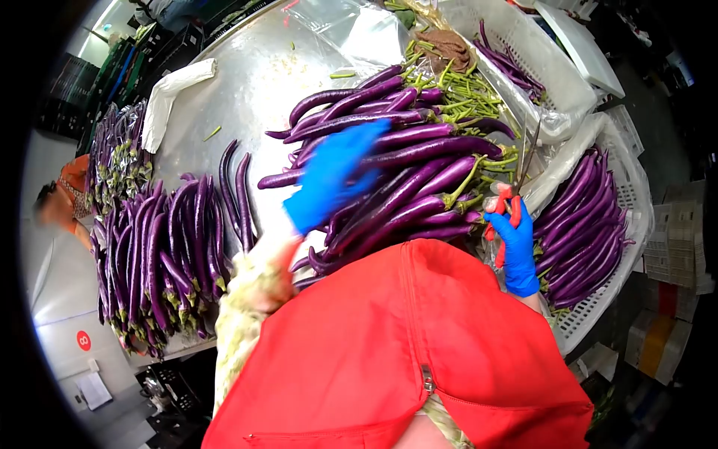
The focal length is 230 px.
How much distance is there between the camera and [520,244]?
0.874ft

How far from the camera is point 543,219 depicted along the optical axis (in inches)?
17.45

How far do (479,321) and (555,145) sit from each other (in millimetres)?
592

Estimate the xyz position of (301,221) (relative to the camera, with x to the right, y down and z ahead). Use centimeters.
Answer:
(-8.6, -0.3, 27.9)

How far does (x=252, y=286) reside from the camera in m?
0.268

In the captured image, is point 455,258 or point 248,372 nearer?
point 248,372

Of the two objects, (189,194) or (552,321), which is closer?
(552,321)

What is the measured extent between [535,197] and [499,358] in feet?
1.134

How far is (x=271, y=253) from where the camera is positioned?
0.281 m

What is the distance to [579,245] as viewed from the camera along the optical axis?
1.351 ft

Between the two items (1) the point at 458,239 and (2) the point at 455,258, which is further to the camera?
(1) the point at 458,239

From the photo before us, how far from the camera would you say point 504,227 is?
0.901 feet

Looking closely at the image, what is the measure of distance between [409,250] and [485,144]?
0.230 m

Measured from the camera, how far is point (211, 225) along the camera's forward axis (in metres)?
0.506

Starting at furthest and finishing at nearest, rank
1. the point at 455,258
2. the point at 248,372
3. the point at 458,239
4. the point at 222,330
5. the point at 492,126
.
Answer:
the point at 458,239 > the point at 492,126 > the point at 455,258 > the point at 222,330 > the point at 248,372

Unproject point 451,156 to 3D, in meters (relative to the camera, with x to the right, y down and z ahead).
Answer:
(0.139, -0.115, 0.359)

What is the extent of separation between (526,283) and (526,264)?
31 mm

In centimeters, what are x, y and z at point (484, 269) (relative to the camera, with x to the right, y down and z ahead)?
(18.2, 7.3, 33.0)

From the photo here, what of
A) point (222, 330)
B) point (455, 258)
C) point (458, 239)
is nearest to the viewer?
point (222, 330)

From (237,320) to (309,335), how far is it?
0.113m

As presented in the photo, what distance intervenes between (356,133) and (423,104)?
0.228m

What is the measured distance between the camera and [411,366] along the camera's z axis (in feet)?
0.491

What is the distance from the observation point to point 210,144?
21.22 inches
